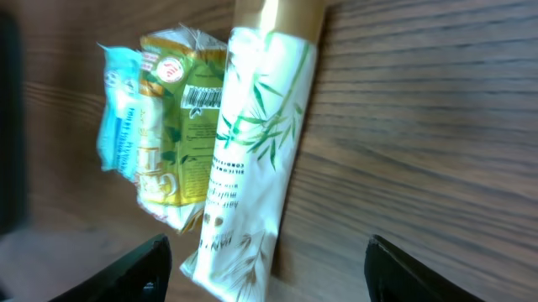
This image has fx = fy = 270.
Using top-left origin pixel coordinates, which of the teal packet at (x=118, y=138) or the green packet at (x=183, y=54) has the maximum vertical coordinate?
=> the teal packet
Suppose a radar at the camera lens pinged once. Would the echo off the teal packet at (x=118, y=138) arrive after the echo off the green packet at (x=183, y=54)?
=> yes
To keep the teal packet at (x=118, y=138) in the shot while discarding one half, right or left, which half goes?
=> right
